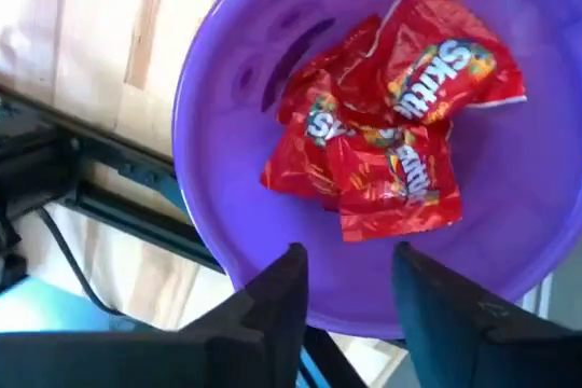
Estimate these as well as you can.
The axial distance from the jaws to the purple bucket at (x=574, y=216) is 2.8 centimeters.
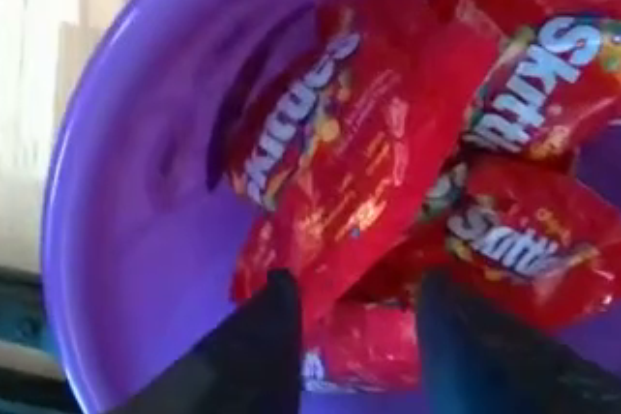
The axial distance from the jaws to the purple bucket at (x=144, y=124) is 2.8 centimeters.
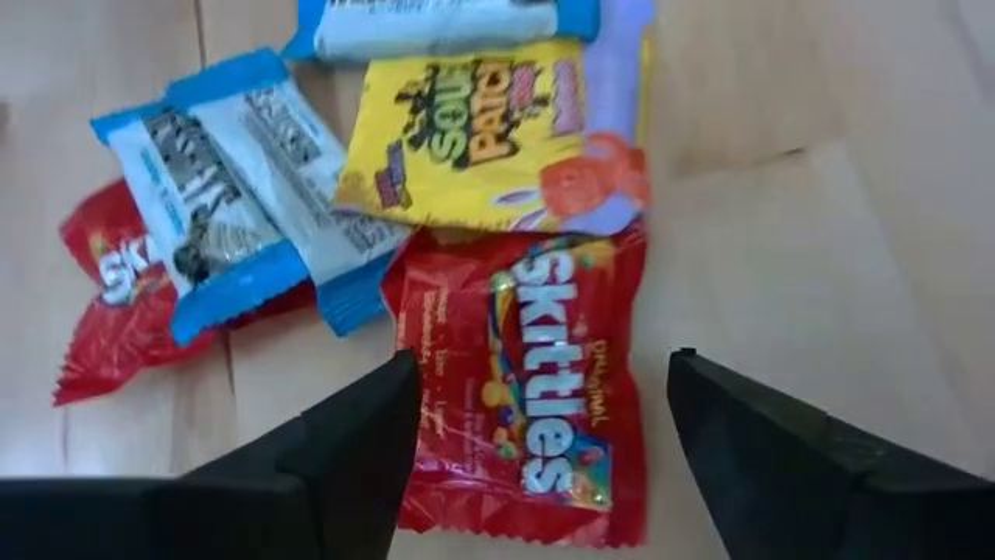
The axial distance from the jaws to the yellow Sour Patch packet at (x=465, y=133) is 4.4 centimeters.
